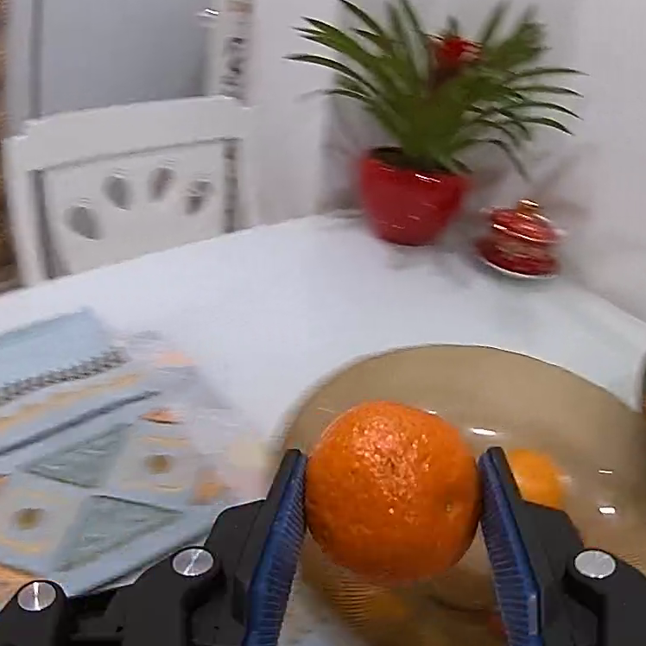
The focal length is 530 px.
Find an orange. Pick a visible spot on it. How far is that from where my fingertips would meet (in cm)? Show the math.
Where the fingertips would meet: pixel (389, 471), depth: about 13.1 cm
Orange: pixel (392, 474), depth: about 9.8 cm
Ahead = object depth - fingertip depth = 9.8 - 13.1 = -3.3 cm
Right of the fingertips: about 0.1 cm
Down from the fingertips: about -0.8 cm
Distance = sqrt(ahead^2 + right^2 + down^2) = sqrt((-3.3)^2 + 0.1^2 + (-0.8)^2) = 3.4 cm
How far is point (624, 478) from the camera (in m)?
0.35
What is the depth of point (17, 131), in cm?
82.2
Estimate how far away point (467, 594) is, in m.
0.27
